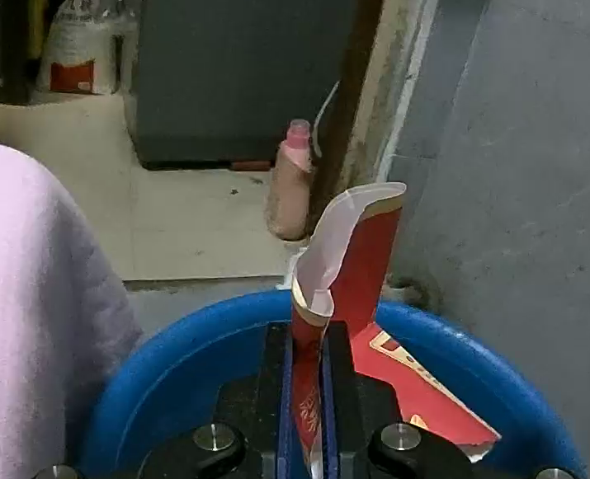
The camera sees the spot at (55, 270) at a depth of one hundred seventy-three millimetres.
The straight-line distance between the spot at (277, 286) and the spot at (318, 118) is four hundred eleven millimetres.
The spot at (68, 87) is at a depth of one thousand three hundred ninety-eight millimetres.
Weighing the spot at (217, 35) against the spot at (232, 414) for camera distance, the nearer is the spot at (232, 414).
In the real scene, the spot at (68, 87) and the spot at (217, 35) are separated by six hundred seventy-nine millimetres, point to point.
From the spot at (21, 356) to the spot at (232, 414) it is seventy-three millimetres.
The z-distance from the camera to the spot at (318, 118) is one thousand one hundred one millimetres.
